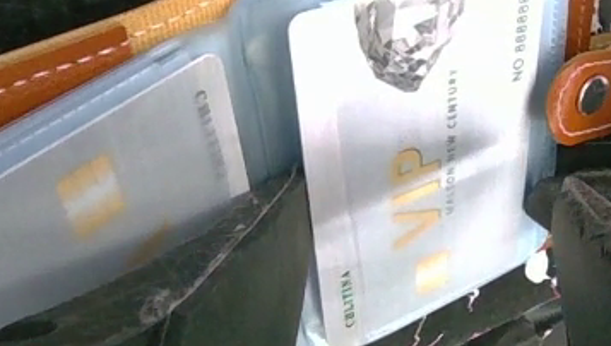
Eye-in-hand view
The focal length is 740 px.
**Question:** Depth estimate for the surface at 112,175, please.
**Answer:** Roughly 12.5 cm

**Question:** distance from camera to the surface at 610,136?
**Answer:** Roughly 17.0 cm

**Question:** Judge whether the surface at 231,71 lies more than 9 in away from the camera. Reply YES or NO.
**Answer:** NO

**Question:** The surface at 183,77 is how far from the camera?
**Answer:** Roughly 12.3 cm

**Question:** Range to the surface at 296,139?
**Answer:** Roughly 14.0 cm

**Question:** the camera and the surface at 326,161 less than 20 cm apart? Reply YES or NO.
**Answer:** YES

